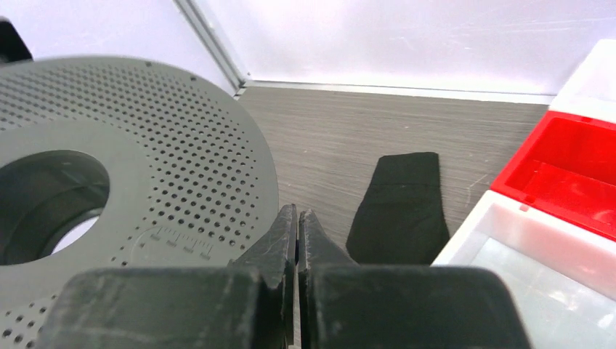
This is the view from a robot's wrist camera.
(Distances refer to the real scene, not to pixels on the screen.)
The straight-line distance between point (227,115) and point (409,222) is 30 centimetres.
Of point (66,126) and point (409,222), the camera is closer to point (66,126).
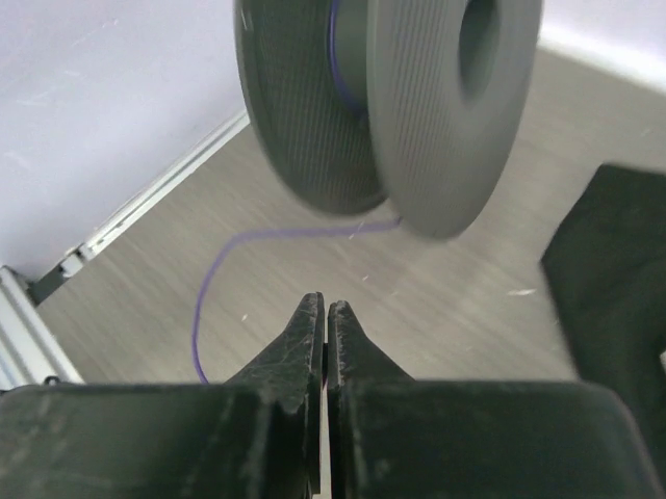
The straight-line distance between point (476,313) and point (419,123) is 30 centimetres.
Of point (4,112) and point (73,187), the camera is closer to point (4,112).
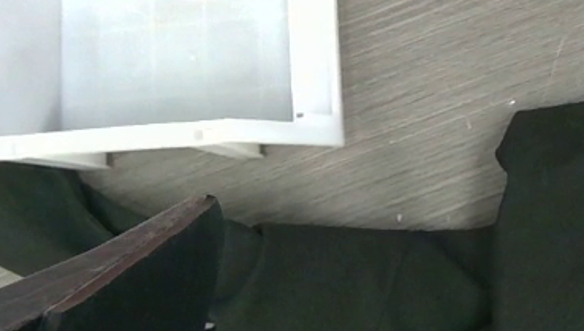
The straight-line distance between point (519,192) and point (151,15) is 24 centimetres.
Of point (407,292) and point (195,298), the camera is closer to point (195,298).
